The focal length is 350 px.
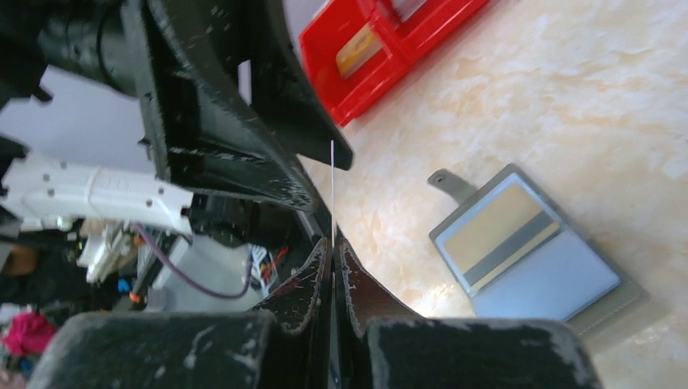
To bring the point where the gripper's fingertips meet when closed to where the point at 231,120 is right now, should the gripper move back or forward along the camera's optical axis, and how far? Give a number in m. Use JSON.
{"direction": "forward", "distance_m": 0.024}

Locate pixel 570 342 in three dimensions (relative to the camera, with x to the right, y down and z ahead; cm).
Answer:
(2.1, 1.4, 3.2)

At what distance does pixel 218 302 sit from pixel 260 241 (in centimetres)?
20.1

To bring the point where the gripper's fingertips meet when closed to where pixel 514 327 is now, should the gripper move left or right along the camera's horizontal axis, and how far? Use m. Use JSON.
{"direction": "right", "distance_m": 0.020}

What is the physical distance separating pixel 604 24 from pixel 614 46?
0.03 metres

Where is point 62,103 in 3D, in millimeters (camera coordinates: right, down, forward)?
(-478, -159, 588)

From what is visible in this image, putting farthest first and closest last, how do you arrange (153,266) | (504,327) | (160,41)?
(153,266) → (160,41) → (504,327)

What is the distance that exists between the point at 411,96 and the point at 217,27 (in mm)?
297

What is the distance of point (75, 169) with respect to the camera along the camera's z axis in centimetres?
40.5

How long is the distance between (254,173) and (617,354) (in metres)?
0.26

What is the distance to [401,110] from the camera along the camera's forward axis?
445 millimetres

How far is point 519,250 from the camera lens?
283 millimetres

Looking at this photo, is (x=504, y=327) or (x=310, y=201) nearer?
(x=504, y=327)

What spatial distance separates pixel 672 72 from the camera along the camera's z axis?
25.3 cm

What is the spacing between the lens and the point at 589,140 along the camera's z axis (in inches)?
10.90

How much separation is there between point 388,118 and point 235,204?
22.3cm

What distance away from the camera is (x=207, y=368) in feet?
0.10

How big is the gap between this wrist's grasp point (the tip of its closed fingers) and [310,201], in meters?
0.04

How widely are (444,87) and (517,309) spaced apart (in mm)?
261

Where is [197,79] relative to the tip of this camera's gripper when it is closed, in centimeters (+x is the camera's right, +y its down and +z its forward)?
(-6.1, -7.2, 0.5)

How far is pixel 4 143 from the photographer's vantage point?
39.0cm

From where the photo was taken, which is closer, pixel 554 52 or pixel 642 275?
pixel 642 275

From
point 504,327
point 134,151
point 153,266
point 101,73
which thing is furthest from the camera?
point 153,266

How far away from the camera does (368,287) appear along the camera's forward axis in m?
0.09

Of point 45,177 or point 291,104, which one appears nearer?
point 291,104

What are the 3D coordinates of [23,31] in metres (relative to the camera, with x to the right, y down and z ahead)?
(-0.183, -0.095, 0.198)

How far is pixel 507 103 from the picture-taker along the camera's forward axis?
1.115 feet
